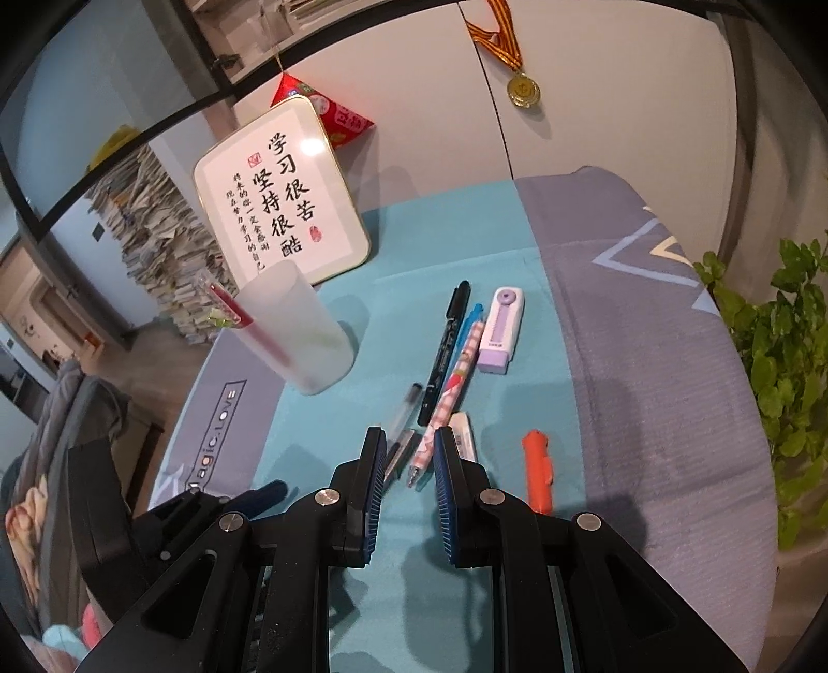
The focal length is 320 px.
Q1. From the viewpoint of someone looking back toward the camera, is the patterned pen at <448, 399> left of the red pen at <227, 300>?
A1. yes

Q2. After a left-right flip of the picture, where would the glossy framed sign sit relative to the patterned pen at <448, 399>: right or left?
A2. right

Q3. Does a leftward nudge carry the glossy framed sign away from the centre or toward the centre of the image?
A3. away from the centre

